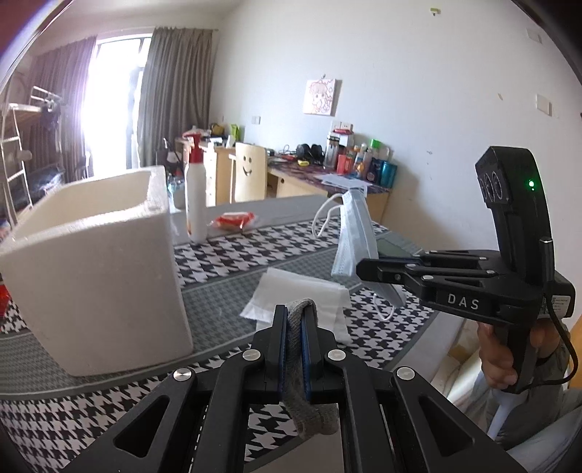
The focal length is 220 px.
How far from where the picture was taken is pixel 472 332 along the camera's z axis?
91.5 centimetres

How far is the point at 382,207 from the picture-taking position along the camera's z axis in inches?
48.99

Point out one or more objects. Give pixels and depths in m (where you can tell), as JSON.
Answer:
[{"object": "grey cloth", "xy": [294, 366], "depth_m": 0.102}, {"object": "mask", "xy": [355, 233], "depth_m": 0.200}, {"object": "houndstooth tablecloth", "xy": [233, 255], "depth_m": 0.384}, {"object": "white foam box", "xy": [91, 255]}, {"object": "red packet", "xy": [235, 221], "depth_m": 0.451}, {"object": "clear plastic bag", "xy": [298, 295]}]

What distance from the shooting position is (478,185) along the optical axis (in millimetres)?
801

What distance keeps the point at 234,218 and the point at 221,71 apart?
3461 mm

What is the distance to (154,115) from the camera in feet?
8.180

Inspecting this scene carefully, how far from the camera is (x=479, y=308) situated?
0.091m

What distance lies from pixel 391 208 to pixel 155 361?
1356mm

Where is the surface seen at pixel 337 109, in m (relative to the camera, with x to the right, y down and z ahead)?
(0.315, -1.012, 1.324)

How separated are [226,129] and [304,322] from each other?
319.2cm

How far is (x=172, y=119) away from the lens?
271.9 centimetres

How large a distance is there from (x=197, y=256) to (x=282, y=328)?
30.8 centimetres

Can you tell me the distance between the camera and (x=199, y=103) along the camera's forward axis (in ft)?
9.314

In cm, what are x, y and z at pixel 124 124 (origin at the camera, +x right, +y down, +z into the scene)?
(-264.6, -203.1, 234.1)

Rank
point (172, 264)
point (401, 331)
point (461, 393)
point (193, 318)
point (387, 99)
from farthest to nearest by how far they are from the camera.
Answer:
point (387, 99) > point (461, 393) > point (401, 331) > point (193, 318) > point (172, 264)

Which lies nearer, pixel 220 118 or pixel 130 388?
pixel 130 388

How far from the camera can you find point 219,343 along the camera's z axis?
0.229 m

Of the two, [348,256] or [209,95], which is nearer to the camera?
[348,256]
